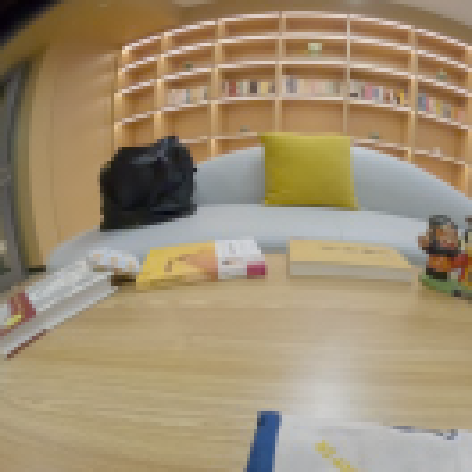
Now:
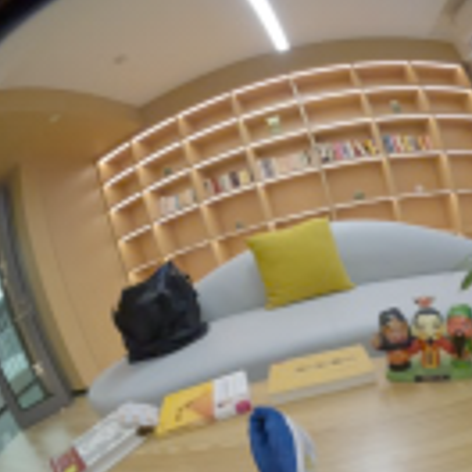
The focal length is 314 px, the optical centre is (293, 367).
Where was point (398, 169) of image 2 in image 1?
[422, 127]
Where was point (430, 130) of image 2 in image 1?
[468, 107]
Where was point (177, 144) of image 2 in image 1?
[207, 44]
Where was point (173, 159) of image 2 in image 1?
[198, 56]
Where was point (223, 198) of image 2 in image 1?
[236, 101]
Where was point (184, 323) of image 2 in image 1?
[173, 197]
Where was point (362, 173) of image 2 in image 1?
[385, 118]
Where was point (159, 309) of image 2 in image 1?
[152, 175]
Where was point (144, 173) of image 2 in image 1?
[164, 64]
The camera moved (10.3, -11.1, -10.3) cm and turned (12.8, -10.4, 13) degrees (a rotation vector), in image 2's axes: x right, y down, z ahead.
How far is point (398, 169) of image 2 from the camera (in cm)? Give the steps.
Match in image 1: (422, 127)
Lens distortion: too large to triangulate
Depth ≈ 234.3 cm
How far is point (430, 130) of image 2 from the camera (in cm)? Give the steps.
Match in image 1: (468, 107)
Lens distortion: too large to triangulate
Depth ≈ 199.9 cm
